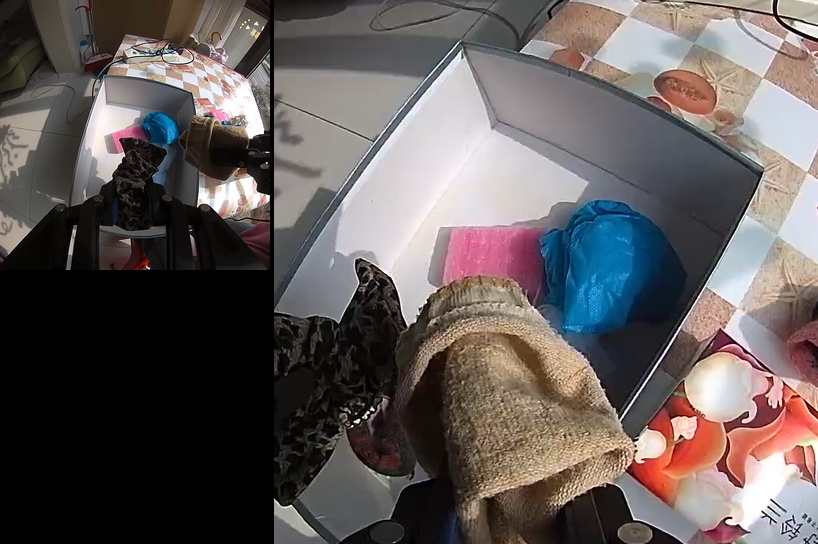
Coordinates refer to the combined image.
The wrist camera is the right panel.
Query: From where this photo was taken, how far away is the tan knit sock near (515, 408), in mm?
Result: roughly 96 millimeters
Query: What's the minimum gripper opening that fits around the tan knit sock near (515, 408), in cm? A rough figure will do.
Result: roughly 5 centimeters
